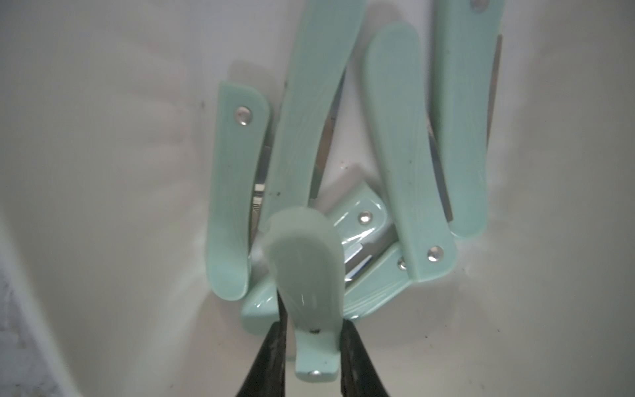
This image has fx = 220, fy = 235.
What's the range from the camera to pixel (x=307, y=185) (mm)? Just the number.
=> 95
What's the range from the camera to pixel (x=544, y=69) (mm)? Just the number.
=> 87
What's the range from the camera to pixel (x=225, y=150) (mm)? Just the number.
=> 90
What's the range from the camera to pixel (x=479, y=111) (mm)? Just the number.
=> 86
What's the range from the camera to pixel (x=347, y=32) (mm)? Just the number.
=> 77
